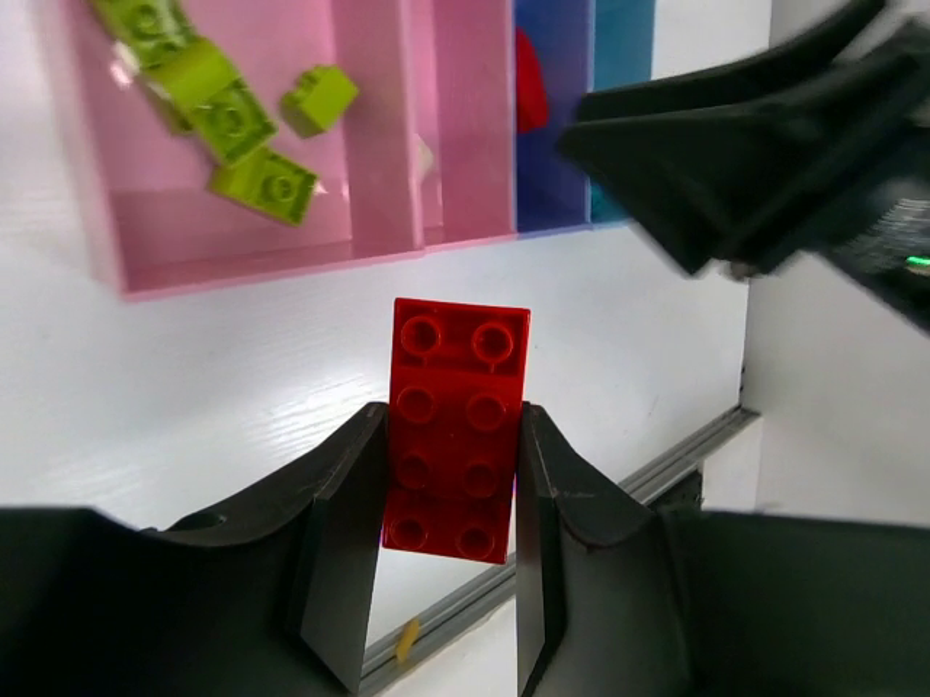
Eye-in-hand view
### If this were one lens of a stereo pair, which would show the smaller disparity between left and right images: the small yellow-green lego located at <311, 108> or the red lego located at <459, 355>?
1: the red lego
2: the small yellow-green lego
2

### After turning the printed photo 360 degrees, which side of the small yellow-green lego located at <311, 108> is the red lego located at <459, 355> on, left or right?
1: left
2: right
2

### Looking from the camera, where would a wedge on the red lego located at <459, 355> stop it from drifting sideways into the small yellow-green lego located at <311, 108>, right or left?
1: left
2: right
1

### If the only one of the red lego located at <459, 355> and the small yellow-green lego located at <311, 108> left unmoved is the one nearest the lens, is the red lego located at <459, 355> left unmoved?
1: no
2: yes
2

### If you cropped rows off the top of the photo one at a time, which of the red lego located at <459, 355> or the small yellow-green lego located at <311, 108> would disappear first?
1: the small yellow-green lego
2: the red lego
1

